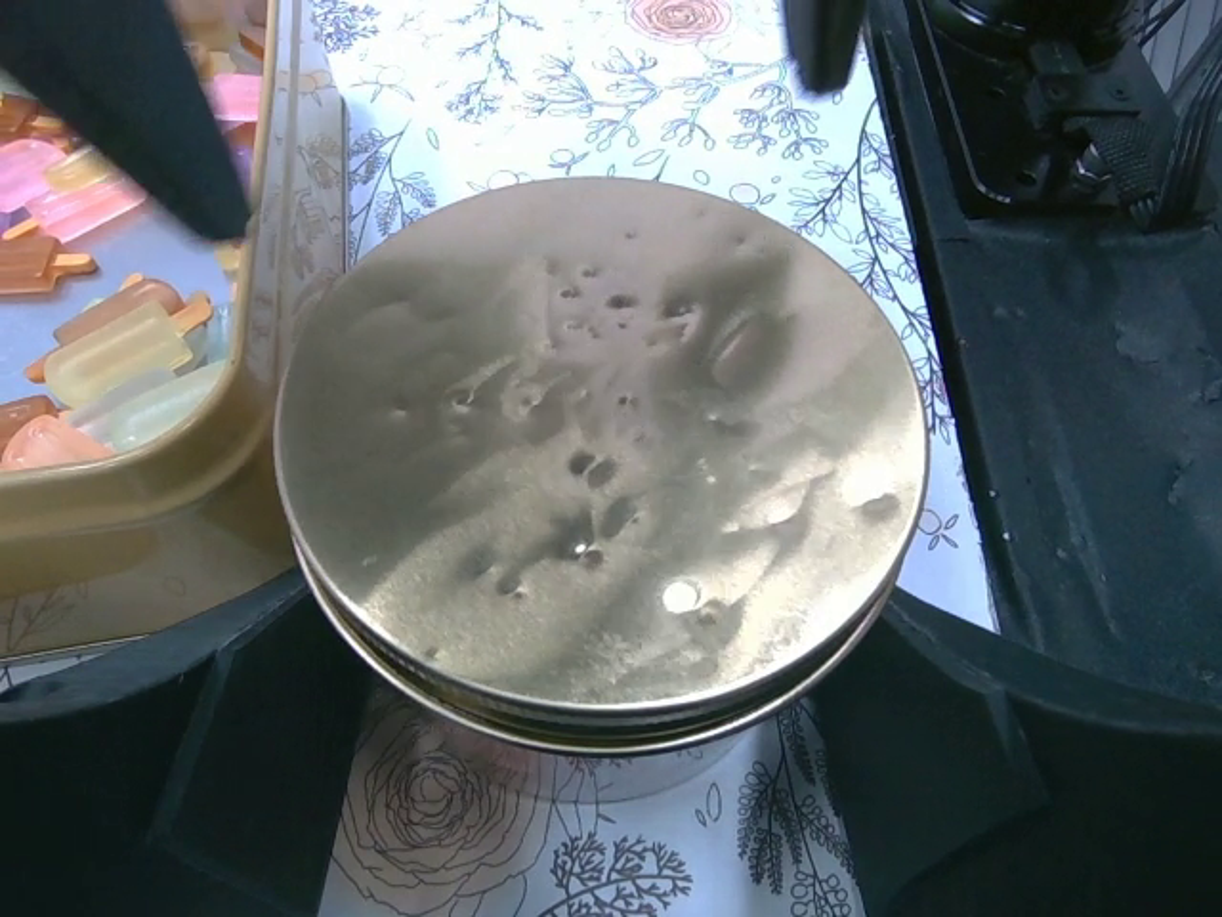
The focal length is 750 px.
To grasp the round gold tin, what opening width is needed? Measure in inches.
3.0 inches
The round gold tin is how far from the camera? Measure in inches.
3.5 inches
